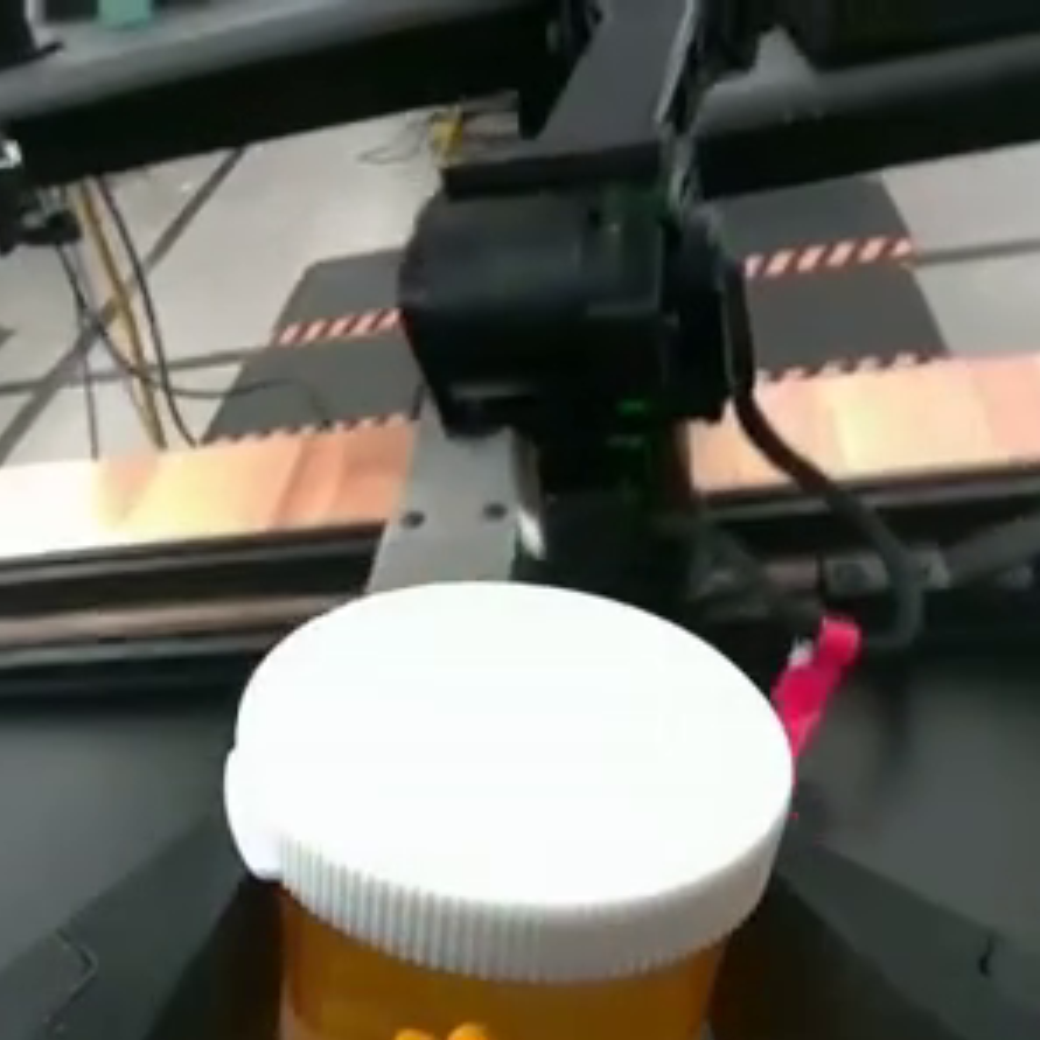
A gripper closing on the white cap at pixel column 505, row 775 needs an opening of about 4.2 cm.
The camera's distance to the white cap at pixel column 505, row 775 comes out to 8.6 cm.
